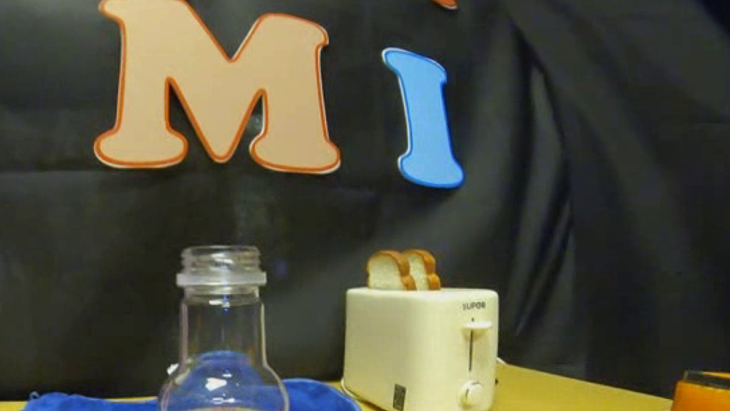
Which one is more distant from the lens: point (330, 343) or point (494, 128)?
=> point (494, 128)
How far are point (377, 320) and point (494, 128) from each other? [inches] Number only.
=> 22.4
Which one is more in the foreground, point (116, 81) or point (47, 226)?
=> point (47, 226)
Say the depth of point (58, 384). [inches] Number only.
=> 15.4
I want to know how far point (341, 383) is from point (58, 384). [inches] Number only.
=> 15.6
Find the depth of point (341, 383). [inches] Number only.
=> 22.1
